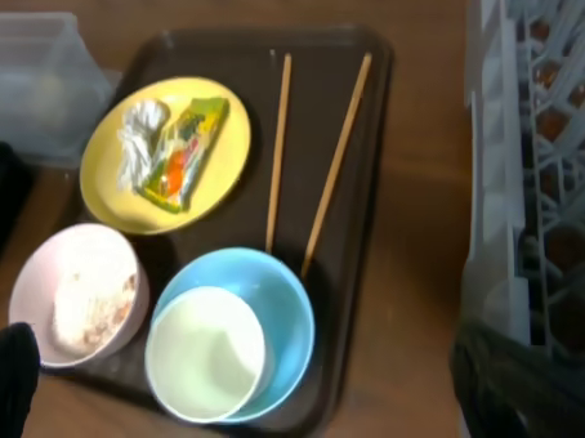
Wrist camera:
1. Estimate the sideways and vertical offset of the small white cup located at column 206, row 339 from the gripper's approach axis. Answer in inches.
Shift 0.8 inches left and 4.9 inches down.
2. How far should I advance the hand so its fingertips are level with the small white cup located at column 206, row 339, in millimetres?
Close to 141 millimetres.
